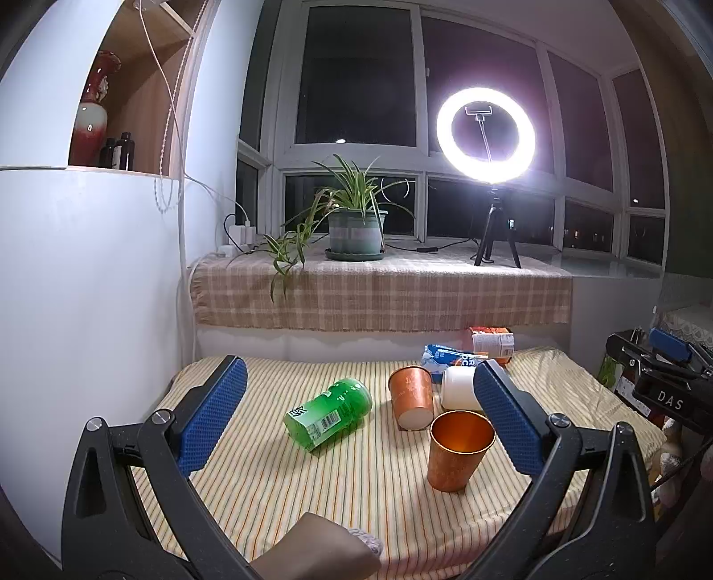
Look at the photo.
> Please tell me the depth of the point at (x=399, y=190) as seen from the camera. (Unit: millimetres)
1256
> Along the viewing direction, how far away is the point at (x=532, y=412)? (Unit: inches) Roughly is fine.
3
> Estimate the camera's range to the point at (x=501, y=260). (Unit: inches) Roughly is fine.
28
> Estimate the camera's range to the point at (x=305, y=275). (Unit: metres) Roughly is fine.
0.53
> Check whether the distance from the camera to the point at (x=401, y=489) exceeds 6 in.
yes
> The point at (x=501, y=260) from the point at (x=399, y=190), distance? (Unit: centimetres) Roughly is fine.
70
